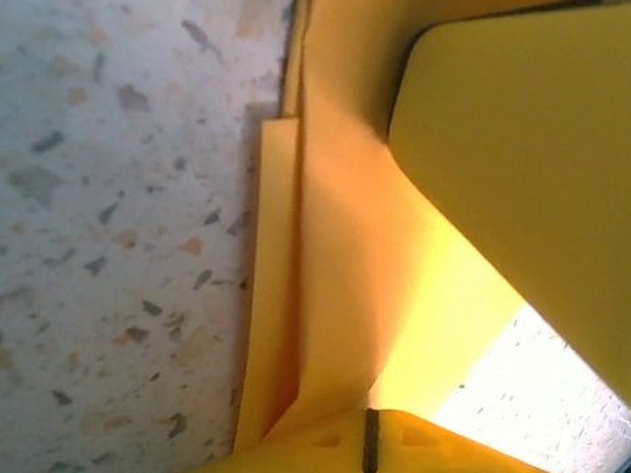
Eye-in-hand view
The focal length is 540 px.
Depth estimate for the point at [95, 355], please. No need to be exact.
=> ~2 inches
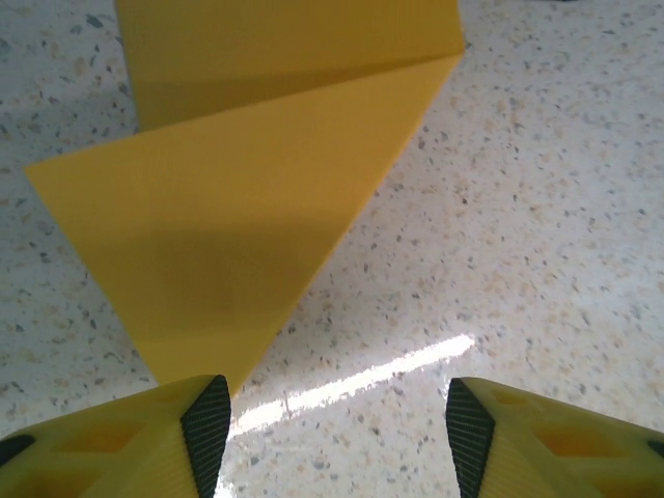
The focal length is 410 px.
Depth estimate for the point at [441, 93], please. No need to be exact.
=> ~6 inches
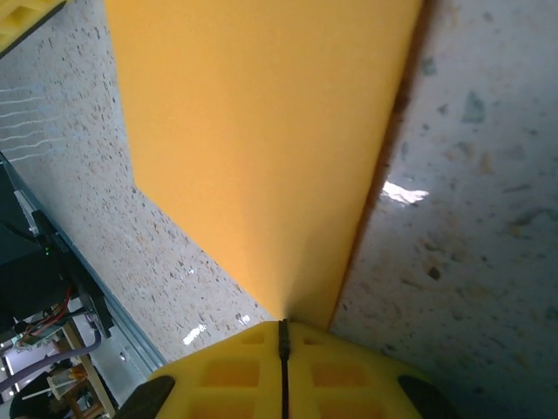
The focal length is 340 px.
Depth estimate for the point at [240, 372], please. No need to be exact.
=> ~3 inches
